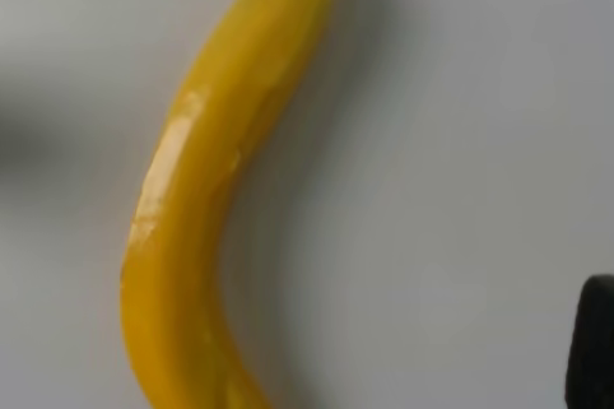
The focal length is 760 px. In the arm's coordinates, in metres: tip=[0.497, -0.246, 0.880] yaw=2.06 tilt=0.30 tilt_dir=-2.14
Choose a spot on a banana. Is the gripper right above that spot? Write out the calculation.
Banana: at (240, 82)
Spot straight below the gripper: (317, 134)
Offset right in the picture ≈ -0.024 m
Offset up in the picture ≈ 0.022 m
Picture right, in the arm's axes = (cos(yaw), sin(yaw)) = (cos(2.06), sin(2.06)) = (-0.470, 0.883)
Picture up, in the arm's axes = (-sin(yaw), cos(yaw)) = (-0.883, -0.470)
Move = offset right · picture right + offset up · picture up = -0.024 · (-0.470, 0.883) + 0.022 · (-0.883, -0.470) = (-0.008, -0.032) m
Target = tip + move = (0.497, -0.246) + (-0.008, -0.032) = (0.489, -0.278) m
Distance to move = √((-0.008)² + (-0.032)²) = 0.033 m
Lined up (within 0.02 m)? 0.033 ≥ 0.02, so no
